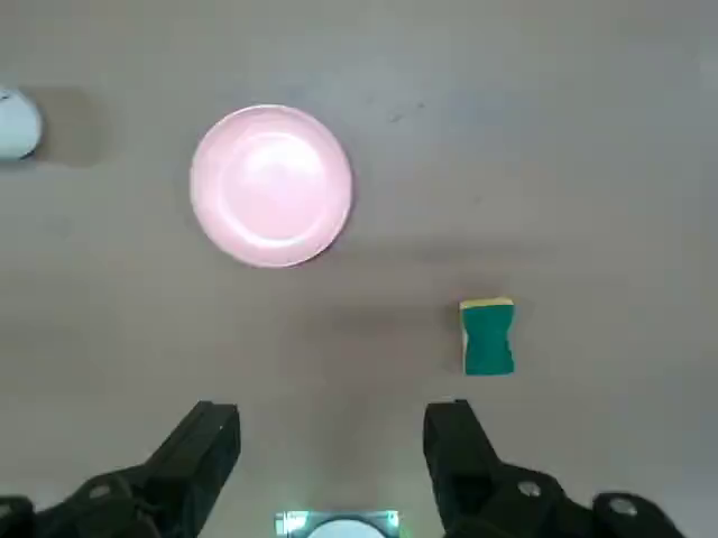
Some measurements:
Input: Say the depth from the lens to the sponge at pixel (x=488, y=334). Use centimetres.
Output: About 57.6 centimetres from the camera.
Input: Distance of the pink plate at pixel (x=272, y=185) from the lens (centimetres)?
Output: Somewhere near 55.8 centimetres.
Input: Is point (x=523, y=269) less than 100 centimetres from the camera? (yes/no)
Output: Yes.
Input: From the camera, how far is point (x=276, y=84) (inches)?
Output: Roughly 20.9 inches.
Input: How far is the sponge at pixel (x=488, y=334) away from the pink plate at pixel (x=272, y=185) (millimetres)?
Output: The distance is about 345 millimetres.
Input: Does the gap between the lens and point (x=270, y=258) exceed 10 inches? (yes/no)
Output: Yes.
